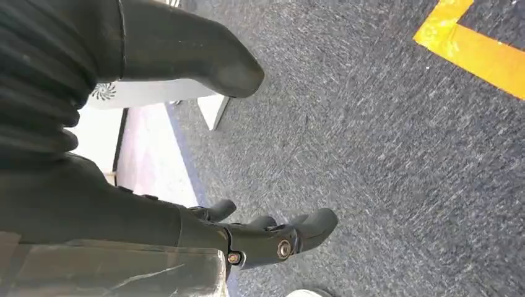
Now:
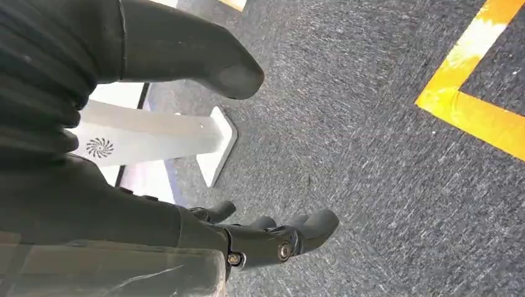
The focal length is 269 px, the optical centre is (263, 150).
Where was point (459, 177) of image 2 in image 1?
[446, 110]
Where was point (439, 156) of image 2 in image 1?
[430, 91]
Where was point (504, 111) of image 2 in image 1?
[497, 43]
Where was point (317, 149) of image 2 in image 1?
[315, 88]
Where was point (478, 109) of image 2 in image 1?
[473, 42]
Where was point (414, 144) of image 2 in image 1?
[408, 80]
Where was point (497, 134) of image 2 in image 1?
[487, 67]
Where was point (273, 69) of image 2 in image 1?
[273, 7]
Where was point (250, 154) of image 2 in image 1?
[250, 97]
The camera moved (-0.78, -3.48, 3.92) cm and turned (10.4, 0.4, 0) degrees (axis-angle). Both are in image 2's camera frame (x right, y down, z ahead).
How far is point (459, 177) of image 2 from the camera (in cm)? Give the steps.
In image 1: (446, 110)
Lens distortion: small
Without the rotation = (446, 110) rotated by (-10.4, -0.4, 0) degrees = (441, 159)
Disparity in x = 441 - 459 = -18 px
Pixels from centre = 441 - 263 = 178 px
Depth = (focal length * move right - pixels from centre * move ahead) / disparity = (269 * (-0.78) - 178 * 3.92) / (-18) = (-209.82 - 697.76) / (-18) = -907.58 / (-18) = 50.4 cm
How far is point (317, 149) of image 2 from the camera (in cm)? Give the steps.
In image 1: (315, 88)
Lens distortion: small
Without the rotation = (315, 88) rotated by (-10.4, -0.4, 0) degrees = (312, 138)
Disparity in y = 138 - 149 = -11 px
Pixels from centre = 138 - 150 = -12 px
Depth = (focal length * move down - pixels from centre * move ahead) / disparity = (269 * (-3.48) - (-12) * 3.92) / (-11) = (-936.12 - (-47.04)) / (-11) = -889.08 / (-11) = 80.8 cm
